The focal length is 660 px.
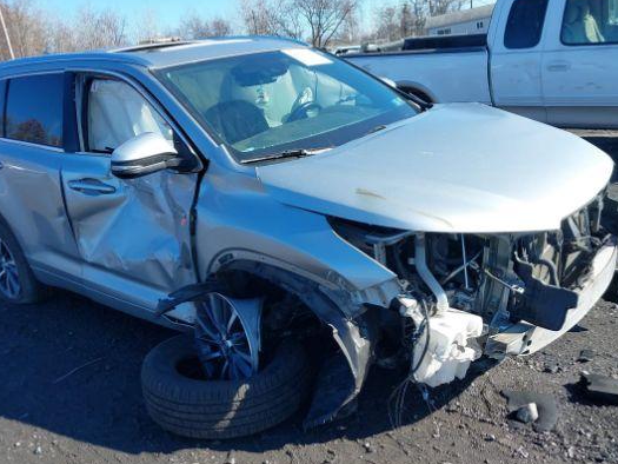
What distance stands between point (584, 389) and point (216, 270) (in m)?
1.94

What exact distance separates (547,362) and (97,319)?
3.15m

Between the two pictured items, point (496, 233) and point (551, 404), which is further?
point (551, 404)

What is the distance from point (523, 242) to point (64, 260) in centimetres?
299

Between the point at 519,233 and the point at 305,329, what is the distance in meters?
1.28

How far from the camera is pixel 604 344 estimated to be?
12.4 ft

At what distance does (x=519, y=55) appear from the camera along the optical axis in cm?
813

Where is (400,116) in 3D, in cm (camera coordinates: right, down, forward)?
(58, -73, 415)

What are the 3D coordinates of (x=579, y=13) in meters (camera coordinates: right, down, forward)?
(3.17, -2.56, 7.77)

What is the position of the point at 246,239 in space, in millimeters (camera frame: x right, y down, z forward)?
(-297, 36, 3116)

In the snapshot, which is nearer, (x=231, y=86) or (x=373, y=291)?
(x=373, y=291)

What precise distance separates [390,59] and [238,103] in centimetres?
562

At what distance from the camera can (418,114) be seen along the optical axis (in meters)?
4.23

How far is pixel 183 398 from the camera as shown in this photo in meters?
3.17

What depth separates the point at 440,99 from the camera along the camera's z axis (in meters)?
8.62

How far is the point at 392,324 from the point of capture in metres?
2.99

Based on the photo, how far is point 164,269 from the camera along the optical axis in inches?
144

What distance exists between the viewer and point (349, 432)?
3.24 m

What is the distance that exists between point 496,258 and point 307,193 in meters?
0.87

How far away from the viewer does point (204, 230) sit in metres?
3.32
